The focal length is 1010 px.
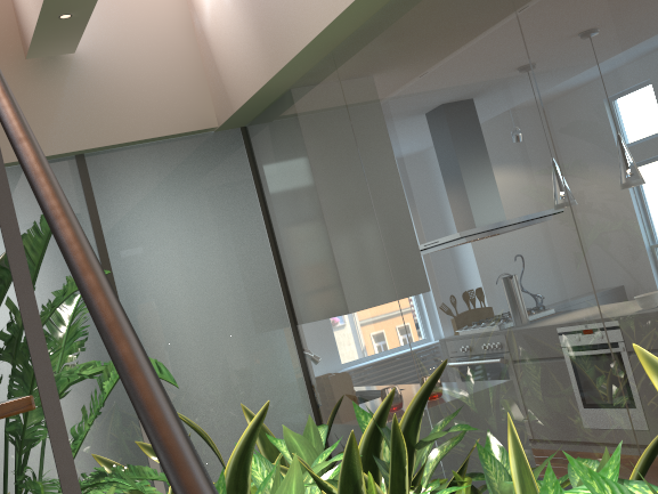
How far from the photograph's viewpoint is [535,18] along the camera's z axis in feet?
8.53

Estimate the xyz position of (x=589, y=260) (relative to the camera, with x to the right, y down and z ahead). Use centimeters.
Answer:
(69, 4, 263)

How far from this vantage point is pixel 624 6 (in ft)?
7.47

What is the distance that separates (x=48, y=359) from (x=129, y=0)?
358 cm

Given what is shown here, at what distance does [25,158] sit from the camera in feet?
3.51

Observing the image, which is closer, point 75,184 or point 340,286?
point 340,286

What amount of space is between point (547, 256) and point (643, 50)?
0.73m

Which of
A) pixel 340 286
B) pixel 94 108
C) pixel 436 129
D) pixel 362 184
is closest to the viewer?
pixel 436 129

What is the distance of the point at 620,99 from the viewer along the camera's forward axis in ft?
7.75

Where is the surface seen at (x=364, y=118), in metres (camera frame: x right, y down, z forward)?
(0.13, -0.47, 3.67)

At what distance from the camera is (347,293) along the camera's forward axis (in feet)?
13.7

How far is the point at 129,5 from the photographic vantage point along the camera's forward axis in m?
4.69

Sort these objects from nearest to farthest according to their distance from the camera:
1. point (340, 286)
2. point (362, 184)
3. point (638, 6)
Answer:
point (638, 6)
point (362, 184)
point (340, 286)

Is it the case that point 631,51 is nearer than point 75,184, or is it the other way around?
point 631,51

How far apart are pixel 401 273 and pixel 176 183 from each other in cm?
150

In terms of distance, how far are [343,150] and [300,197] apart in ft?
1.89

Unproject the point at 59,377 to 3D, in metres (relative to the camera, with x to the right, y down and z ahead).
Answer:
(-0.78, 0.38, 3.09)

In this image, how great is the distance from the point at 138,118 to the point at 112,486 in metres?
1.78

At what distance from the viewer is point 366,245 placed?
3897 millimetres

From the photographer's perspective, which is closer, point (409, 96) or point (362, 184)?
point (409, 96)

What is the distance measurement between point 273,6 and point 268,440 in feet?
5.81

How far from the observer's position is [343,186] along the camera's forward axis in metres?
3.97

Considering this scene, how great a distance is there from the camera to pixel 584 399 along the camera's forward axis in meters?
2.79
